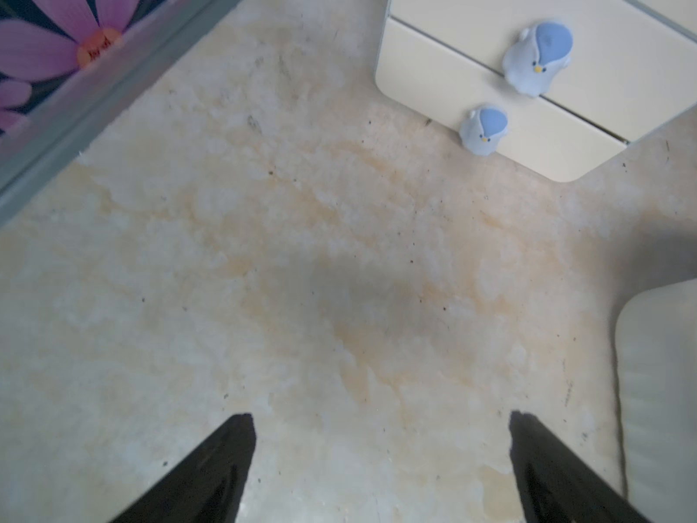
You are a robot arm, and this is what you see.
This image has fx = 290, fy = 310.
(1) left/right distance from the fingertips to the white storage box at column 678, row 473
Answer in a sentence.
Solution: The off-center distance of the white storage box at column 678, row 473 from the gripper centerline is 15.8 cm right.
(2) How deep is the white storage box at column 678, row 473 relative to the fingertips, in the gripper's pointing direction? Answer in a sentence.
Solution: The forward offset of the white storage box at column 678, row 473 from the gripper's fingertips along the gripper's axis is 3.1 cm.
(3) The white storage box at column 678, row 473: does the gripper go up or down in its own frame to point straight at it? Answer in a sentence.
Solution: In the gripper's own frame, pointing straight at the white storage box at column 678, row 473 requires the gripper to move down.
